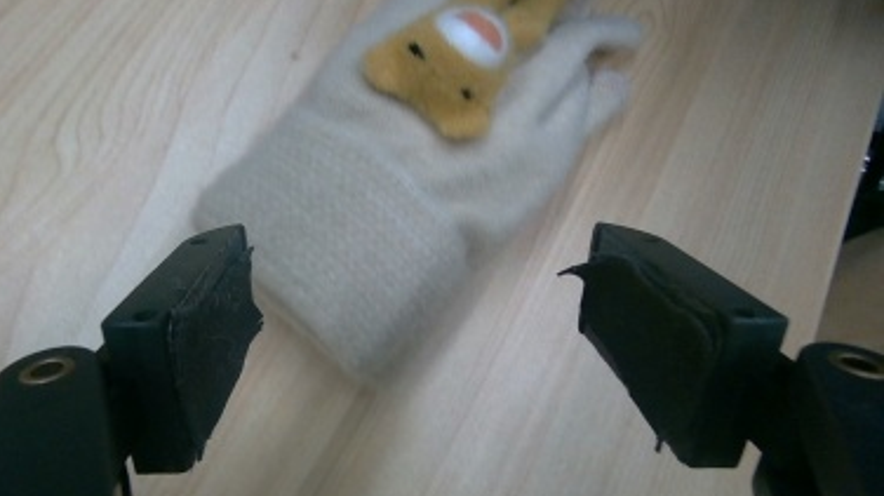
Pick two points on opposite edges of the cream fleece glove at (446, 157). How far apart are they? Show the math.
Physical size ≈ 7.9 cm
Opposite edges: (335, 54), (517, 224)
Size in pixels = sqrt((517 - 335)^2 + (224 - 54)^2) = 249 px
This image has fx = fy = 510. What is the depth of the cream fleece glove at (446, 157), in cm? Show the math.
Depth = focal length * physical size / size in pixels = 510 * 7.9 / 249 = 16.2 cm
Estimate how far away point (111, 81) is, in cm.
19.0
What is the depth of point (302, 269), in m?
0.15
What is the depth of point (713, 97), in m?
0.23
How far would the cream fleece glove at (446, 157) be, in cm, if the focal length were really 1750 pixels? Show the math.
Depth = focal length * physical size / size in pixels = 1750 * 7.9 / 249 = 55.5 cm
